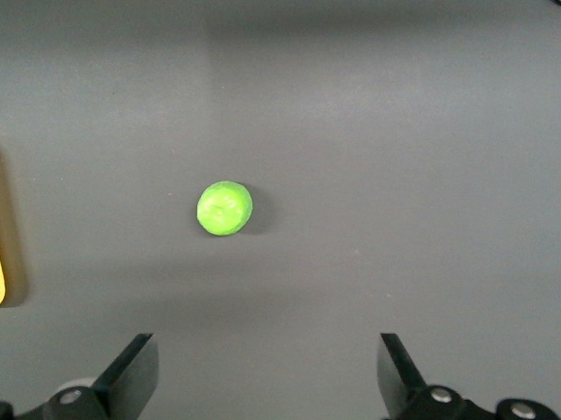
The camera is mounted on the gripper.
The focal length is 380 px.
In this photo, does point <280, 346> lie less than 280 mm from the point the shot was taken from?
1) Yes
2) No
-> 2
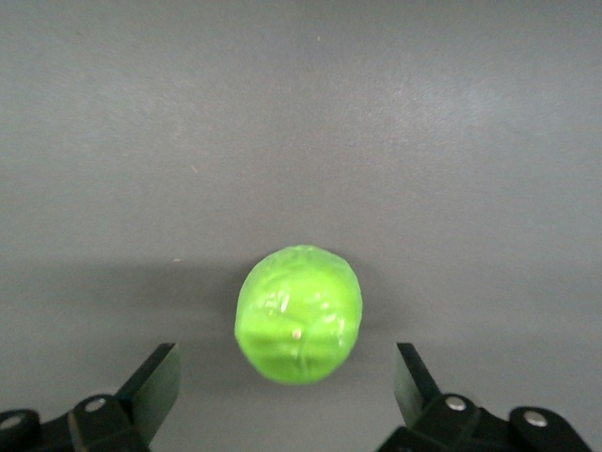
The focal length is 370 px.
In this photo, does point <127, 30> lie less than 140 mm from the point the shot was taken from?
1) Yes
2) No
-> 2
